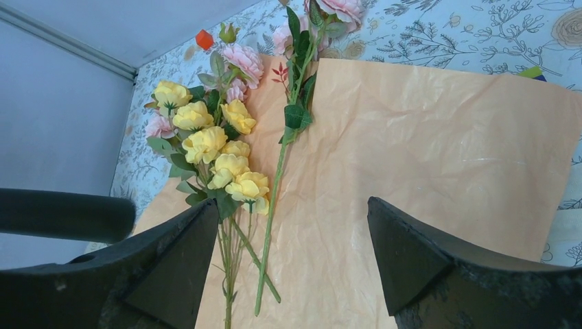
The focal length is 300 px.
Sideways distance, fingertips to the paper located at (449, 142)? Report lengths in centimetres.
14.3 centimetres right
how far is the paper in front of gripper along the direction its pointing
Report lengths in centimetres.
10.9 centimetres
